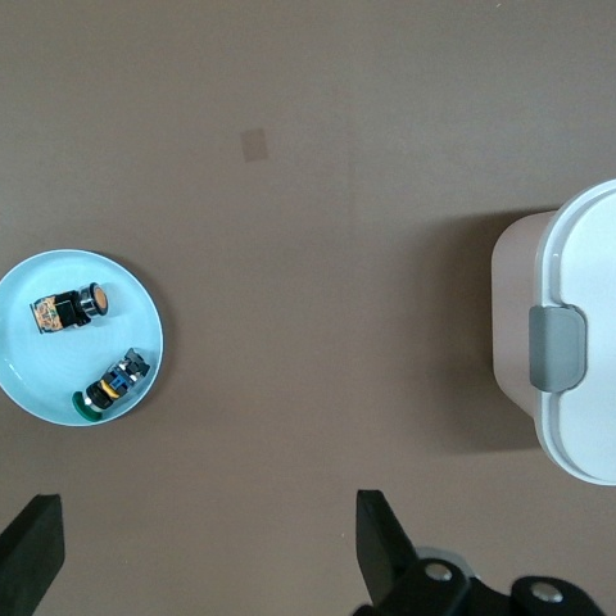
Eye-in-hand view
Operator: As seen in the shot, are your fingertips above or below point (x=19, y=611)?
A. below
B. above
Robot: B. above
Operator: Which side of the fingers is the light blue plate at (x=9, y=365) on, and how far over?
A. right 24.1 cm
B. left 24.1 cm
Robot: B. left 24.1 cm
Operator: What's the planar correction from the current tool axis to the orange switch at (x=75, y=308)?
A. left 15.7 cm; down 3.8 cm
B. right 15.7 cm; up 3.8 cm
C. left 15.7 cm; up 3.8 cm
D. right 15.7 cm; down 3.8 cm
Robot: C. left 15.7 cm; up 3.8 cm
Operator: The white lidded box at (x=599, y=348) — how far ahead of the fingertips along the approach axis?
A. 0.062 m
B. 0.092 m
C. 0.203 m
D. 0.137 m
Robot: C. 0.203 m
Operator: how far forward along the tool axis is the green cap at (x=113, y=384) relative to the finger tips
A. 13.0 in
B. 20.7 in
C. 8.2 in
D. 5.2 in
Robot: A. 13.0 in
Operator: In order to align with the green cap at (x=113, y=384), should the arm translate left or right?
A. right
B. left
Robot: B. left
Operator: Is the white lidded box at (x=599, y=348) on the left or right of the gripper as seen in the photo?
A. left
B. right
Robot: B. right
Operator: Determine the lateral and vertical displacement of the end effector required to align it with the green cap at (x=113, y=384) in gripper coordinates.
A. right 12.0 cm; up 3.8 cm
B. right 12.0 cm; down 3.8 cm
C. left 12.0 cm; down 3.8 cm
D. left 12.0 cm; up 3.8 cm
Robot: C. left 12.0 cm; down 3.8 cm
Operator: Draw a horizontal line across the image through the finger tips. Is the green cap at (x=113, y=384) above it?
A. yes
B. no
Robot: A. yes
